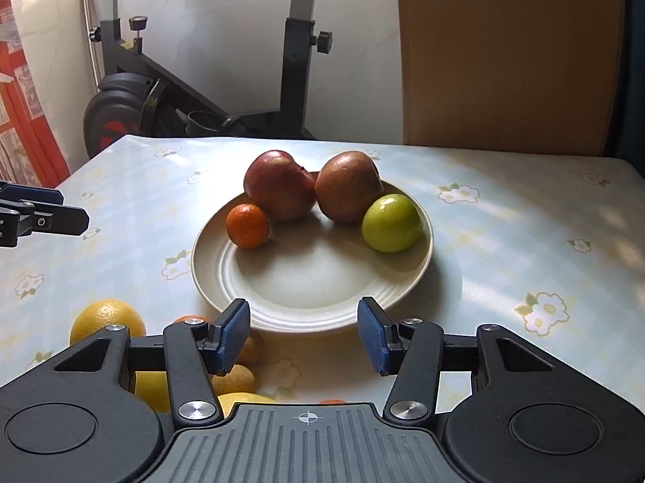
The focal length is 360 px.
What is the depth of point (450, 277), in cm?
26.7
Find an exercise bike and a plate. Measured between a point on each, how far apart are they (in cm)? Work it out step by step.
Exercise bike: pixel (139, 98), depth ≈ 93.0 cm
Plate: pixel (305, 280), depth ≈ 28.4 cm
Gap across the image ≈ 62.6 cm
Depth gap = 93.0 − 28.4 = 64.6 cm
Straight-line distance = √(gap across the image² + depth gap²) = √(62.6² + 64.6²) = 90.0 cm
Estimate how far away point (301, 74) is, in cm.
78.7
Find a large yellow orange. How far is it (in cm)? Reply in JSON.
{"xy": [102, 313], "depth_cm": 21.4}
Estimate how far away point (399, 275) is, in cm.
26.7
